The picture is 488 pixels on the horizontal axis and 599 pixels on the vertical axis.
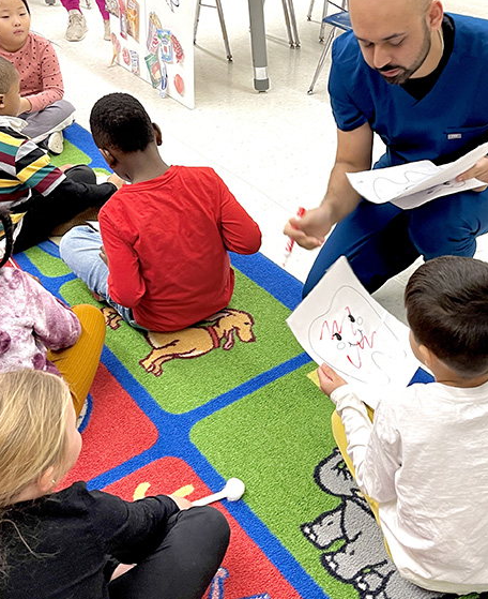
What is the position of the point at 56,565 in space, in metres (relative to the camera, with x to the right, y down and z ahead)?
(-0.32, 0.45, 1.19)

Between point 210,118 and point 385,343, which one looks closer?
point 385,343

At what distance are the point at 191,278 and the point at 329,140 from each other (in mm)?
1596

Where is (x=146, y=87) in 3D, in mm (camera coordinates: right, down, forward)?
(-569, -1235, 4179)

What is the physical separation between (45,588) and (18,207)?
1842 mm

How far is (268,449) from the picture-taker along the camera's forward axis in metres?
1.87

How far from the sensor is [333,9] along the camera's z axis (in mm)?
5215

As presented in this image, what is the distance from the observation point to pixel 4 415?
45.4 inches

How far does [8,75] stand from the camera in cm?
266

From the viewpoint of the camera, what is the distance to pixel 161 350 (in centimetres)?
226

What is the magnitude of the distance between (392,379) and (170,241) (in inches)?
29.7

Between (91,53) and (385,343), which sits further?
(91,53)

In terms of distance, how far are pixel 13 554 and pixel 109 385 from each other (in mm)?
1016

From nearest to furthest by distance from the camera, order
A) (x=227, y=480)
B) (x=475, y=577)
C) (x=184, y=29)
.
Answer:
(x=475, y=577)
(x=227, y=480)
(x=184, y=29)

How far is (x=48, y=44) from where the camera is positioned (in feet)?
11.6

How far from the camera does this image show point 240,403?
2.03 meters

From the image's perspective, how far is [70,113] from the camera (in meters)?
3.61

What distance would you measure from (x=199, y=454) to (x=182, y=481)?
0.32 feet

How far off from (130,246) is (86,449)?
59 centimetres

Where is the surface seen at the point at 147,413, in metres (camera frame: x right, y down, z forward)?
(-0.28, 0.33, 2.04)

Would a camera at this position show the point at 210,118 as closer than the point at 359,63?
No

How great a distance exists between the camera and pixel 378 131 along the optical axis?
83.0 inches

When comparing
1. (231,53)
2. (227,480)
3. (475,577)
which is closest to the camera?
(475,577)
